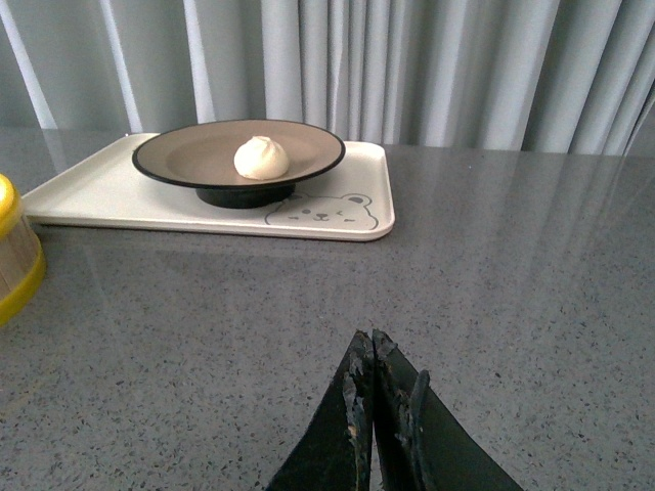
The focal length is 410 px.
(1) Please tell me the depth of the white pleated bun at (261, 158) as seen from the camera. Report lengths in inches. Round it. Don't use digits.
Solution: seventeen inches
(2) What's the depth of the bear drawing at (323, 213) in this frame in inches? Round it. Don't use digits.
Solution: seventeen inches
(3) Estimate, in the real 3D scene, the distance from the white pleated bun at (261, 158) to the bear drawing at (323, 213). Report lengths in inches. Round it. Don't use digits.
Solution: three inches
